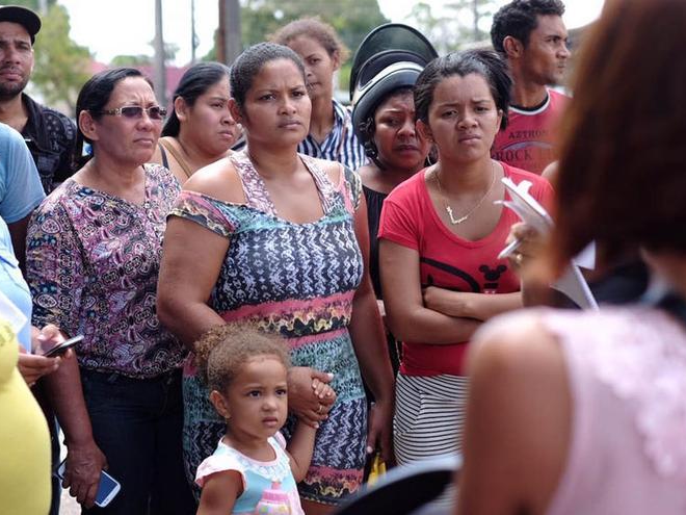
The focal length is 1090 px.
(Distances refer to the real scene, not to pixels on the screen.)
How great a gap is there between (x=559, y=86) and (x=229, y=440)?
3.07 m

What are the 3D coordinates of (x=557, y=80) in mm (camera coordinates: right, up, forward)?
(1088, 896, 5574)

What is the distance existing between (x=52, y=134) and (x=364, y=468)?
204 centimetres

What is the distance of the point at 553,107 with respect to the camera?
213 inches

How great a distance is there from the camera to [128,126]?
4.20 meters

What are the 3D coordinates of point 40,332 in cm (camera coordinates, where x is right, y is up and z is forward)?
(-100, -25, 357)

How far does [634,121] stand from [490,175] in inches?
108

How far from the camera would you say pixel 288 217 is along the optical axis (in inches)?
150

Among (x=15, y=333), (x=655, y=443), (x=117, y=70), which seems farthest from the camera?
(x=117, y=70)

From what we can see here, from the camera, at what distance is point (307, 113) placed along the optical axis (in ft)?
13.2

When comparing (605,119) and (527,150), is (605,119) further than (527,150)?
No

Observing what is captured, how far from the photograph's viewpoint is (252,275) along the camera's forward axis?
3.71m

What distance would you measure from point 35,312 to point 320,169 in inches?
45.5

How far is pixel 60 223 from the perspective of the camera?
154 inches

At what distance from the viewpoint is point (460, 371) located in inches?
157

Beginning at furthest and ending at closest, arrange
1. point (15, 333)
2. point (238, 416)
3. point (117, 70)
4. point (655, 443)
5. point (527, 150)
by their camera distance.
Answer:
point (527, 150) > point (117, 70) > point (238, 416) > point (15, 333) > point (655, 443)

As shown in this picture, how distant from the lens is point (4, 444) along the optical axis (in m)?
2.77

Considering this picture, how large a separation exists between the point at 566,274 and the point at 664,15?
1565 millimetres

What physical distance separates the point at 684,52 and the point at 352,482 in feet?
8.96

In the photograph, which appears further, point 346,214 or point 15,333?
point 346,214

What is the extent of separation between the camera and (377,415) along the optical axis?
4211 millimetres

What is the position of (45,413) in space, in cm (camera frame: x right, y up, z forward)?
(-110, -58, 403)

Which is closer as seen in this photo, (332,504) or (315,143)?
(332,504)
